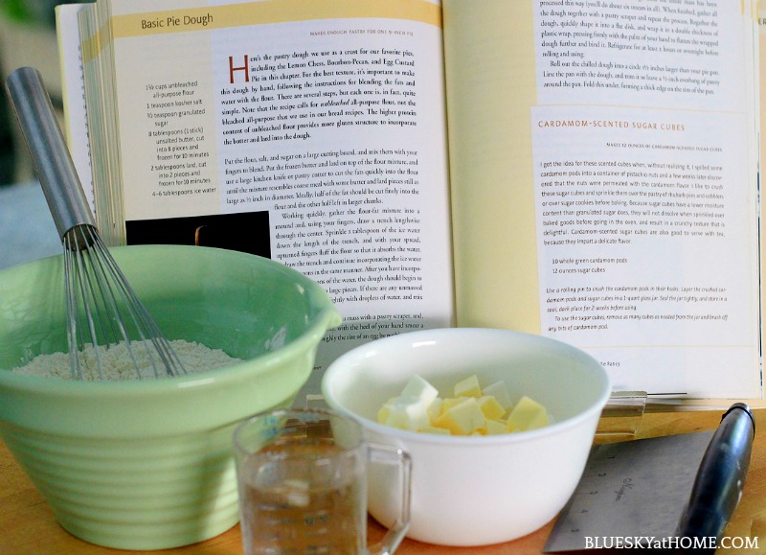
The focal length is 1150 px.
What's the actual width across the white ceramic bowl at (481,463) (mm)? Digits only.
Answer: 142
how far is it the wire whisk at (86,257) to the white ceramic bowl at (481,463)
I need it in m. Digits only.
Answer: 0.301
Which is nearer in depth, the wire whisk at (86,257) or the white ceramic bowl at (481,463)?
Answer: white ceramic bowl
